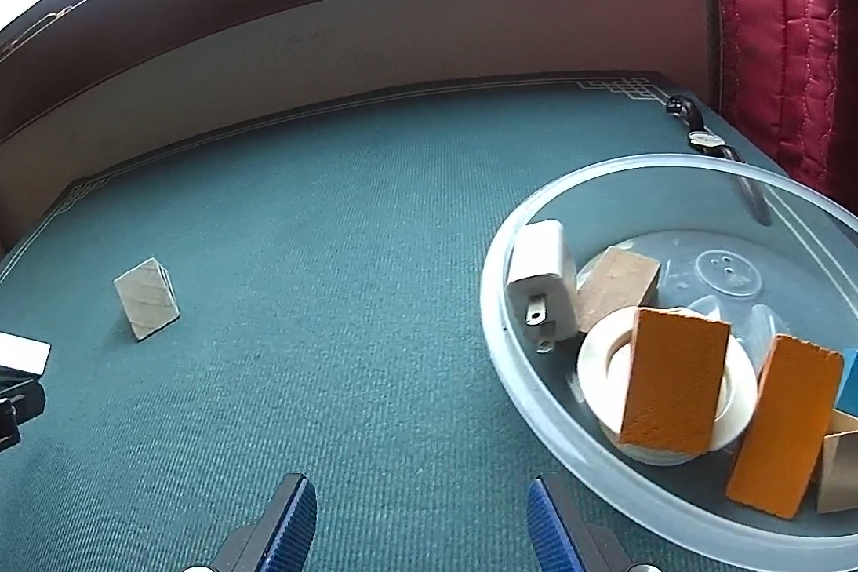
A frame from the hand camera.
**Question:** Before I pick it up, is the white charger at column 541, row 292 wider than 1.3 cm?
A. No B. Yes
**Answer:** B

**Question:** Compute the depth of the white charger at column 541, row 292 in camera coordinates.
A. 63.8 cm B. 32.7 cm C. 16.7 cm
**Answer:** C

